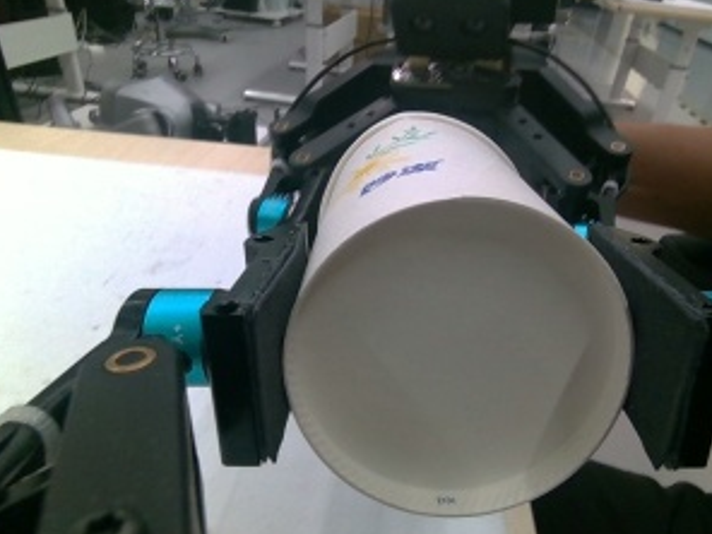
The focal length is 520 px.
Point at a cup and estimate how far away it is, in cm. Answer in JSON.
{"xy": [455, 366], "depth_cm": 8.0}
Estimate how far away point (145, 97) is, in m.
1.791
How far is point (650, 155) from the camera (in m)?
0.294
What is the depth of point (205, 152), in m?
0.557
